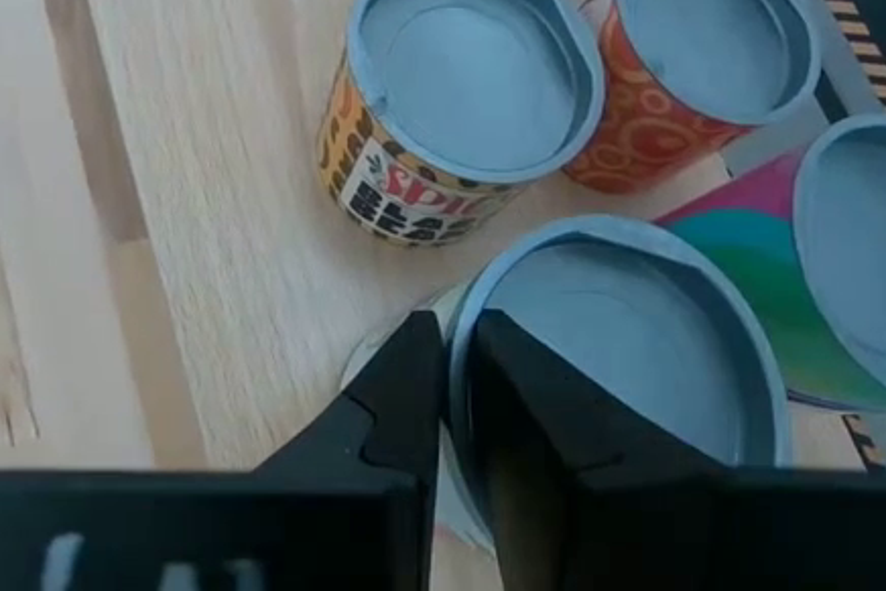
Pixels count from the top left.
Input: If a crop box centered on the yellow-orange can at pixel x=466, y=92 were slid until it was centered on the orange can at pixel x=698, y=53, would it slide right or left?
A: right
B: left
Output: A
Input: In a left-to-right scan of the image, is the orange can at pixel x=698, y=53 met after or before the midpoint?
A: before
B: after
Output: B
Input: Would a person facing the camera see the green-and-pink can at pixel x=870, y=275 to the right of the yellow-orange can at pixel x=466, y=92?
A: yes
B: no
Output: B
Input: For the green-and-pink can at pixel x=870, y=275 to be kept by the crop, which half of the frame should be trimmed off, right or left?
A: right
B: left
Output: B
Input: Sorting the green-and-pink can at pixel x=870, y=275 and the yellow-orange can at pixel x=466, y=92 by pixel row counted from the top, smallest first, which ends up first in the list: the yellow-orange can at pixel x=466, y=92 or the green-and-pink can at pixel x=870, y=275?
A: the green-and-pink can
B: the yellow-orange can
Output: B
